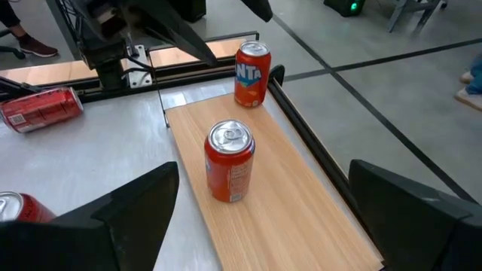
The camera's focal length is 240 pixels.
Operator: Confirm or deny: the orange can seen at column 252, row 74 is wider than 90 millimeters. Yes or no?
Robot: No.
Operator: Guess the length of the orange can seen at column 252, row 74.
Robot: I'd put the orange can seen at column 252, row 74 at 126 millimeters.
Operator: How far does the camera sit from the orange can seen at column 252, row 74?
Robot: Close to 441 millimeters.
